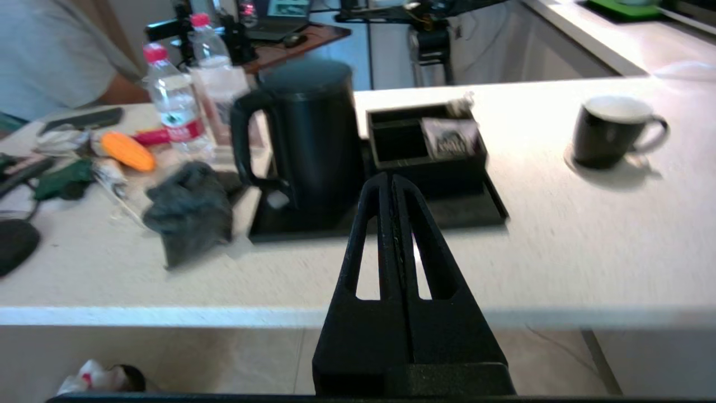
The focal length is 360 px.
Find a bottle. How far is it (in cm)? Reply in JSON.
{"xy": [170, 85], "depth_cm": 57.3}
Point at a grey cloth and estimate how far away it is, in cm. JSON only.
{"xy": [63, 60], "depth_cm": 89.8}
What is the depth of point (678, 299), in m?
0.387
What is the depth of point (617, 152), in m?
0.530
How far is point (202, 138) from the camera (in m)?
0.644
